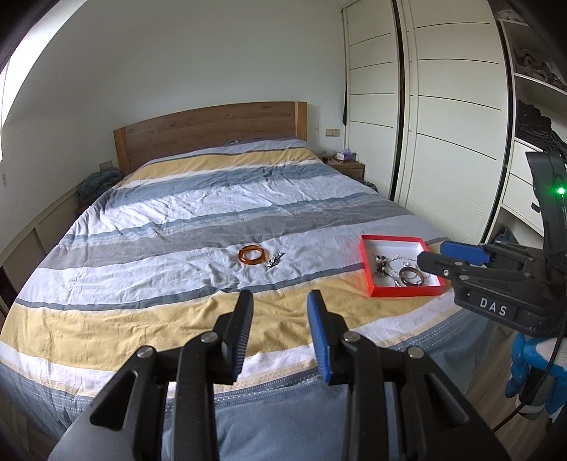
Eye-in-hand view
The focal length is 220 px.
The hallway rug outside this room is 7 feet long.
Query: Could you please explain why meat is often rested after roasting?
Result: Resting helps the meat keep more of its juices when it is sliced.
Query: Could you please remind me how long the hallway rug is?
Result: It's 7 feet long.
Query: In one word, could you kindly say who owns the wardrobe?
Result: Unknown.
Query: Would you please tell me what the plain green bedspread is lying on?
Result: It's striped, not plain green, and lies on the bed.
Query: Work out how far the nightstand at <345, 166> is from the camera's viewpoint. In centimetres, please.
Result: 193.1 centimeters
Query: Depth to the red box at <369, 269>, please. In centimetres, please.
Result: 49.0 centimeters
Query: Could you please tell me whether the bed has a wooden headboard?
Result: Yes, the bed has a wooden headboard.
